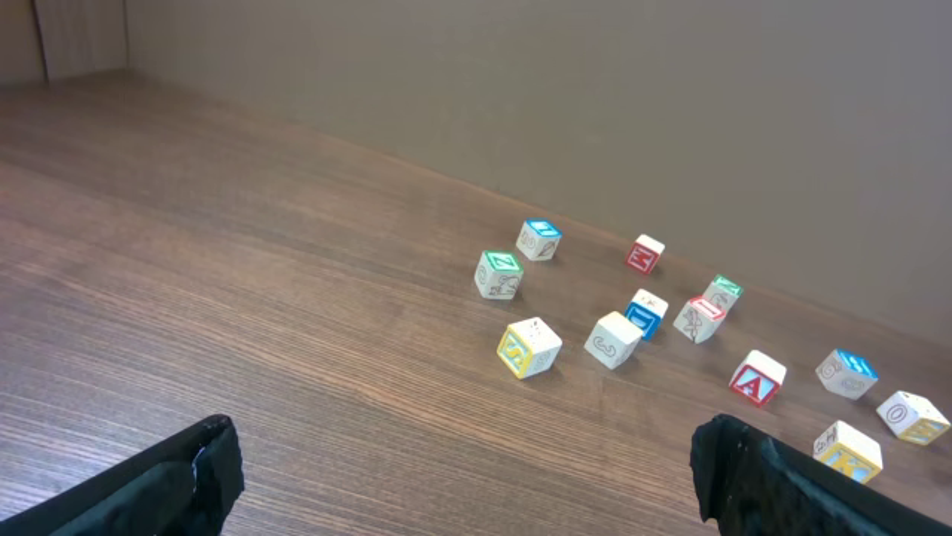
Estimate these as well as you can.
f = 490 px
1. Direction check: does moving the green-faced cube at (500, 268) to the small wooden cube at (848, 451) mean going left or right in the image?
Right
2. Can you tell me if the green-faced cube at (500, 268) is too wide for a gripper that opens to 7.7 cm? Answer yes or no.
No
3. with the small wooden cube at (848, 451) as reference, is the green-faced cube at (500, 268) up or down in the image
Up
